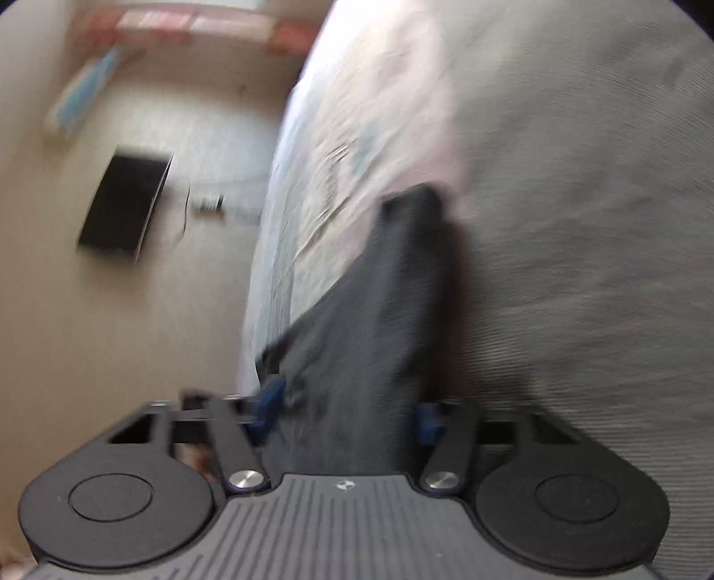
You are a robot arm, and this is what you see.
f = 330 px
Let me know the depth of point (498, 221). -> 0.13 m
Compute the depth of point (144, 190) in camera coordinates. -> 1.57 m
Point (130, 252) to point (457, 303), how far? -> 1.83 m
